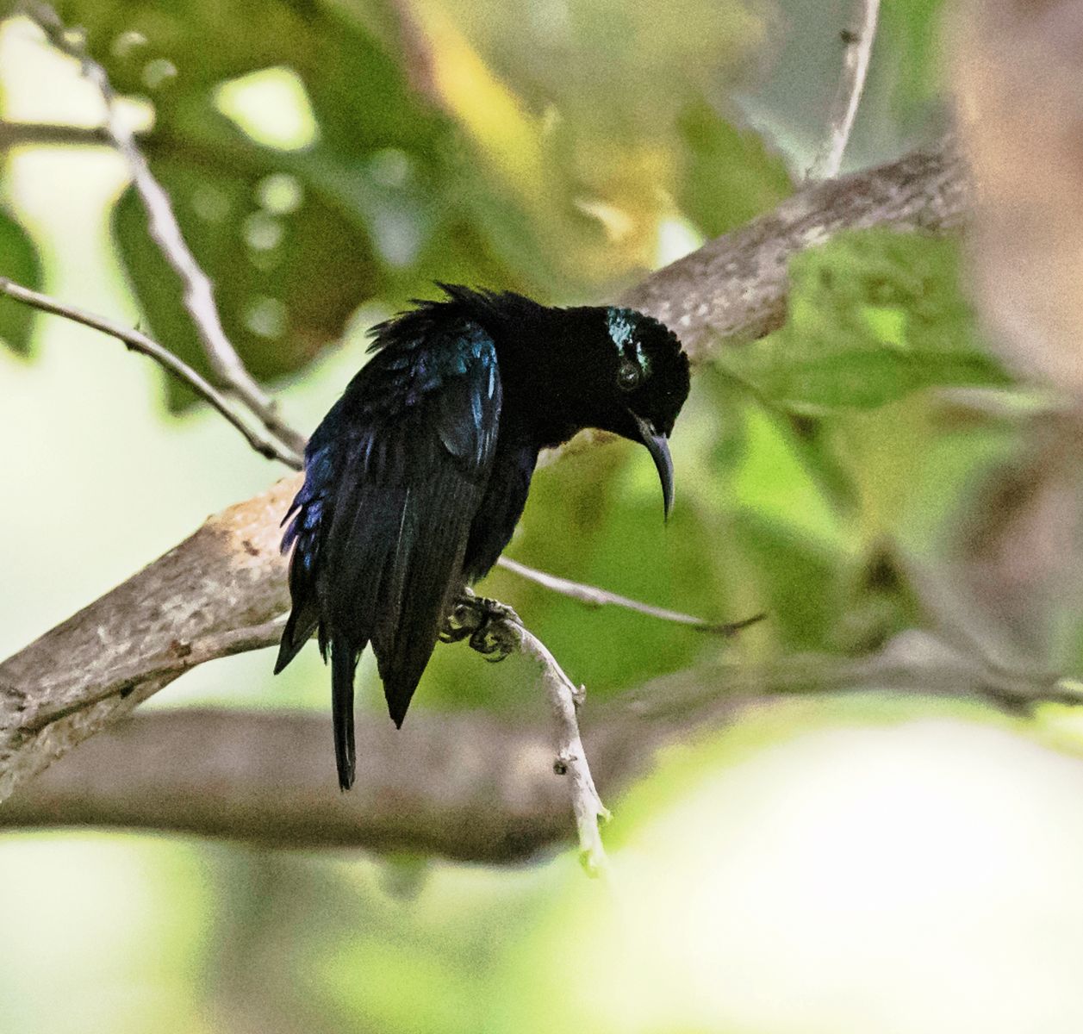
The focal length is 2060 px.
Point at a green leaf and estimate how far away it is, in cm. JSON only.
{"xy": [868, 327], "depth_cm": 39.3}
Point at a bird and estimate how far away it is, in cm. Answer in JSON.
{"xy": [451, 469], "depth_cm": 34.2}
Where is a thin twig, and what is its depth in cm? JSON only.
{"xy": [620, 600], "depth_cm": 41.2}
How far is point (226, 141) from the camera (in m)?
0.47
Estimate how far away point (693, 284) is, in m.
0.38
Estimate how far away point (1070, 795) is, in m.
0.43
